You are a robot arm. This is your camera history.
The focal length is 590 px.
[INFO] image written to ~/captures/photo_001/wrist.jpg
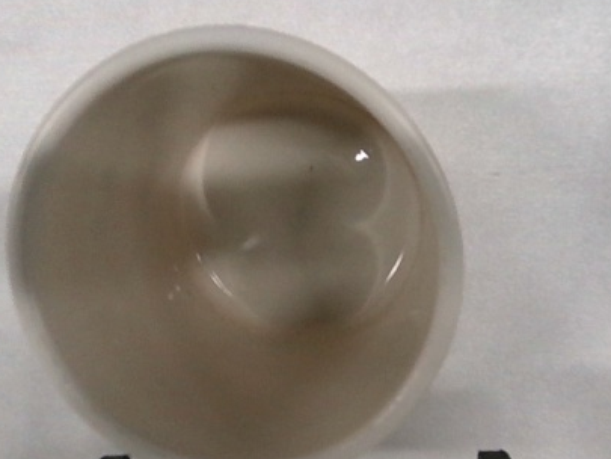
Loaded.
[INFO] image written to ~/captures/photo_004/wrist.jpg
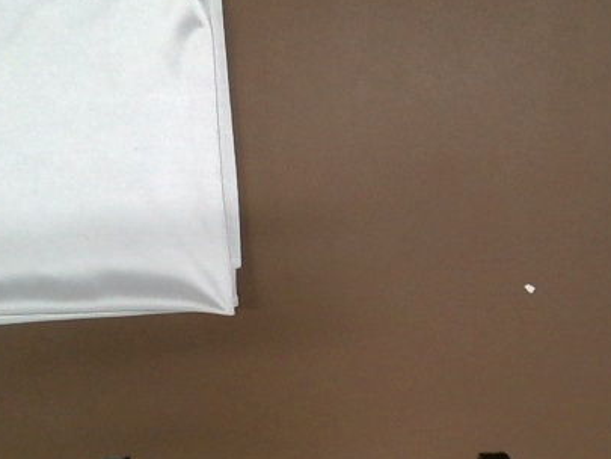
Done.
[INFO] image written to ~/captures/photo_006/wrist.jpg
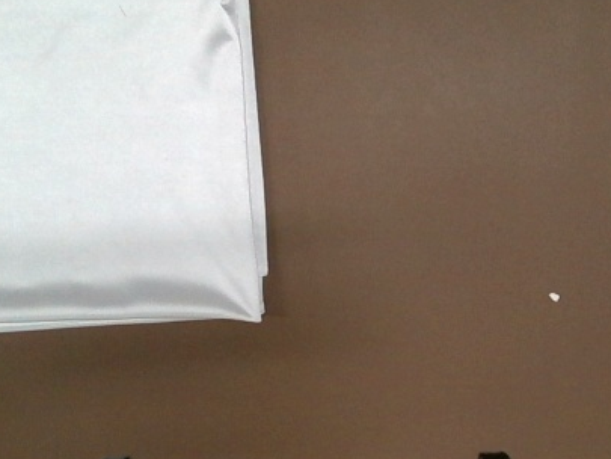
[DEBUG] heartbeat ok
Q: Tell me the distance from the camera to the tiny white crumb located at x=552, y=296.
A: 54.9 cm
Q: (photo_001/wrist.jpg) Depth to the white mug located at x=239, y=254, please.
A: 19.8 cm
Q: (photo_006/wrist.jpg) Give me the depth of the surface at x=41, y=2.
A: 53.8 cm
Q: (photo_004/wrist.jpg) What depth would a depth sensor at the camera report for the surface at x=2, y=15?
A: 52.3 cm
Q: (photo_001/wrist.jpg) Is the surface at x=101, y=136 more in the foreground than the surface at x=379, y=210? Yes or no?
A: Yes
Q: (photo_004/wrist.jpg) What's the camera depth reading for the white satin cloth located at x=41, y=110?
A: 53.5 cm
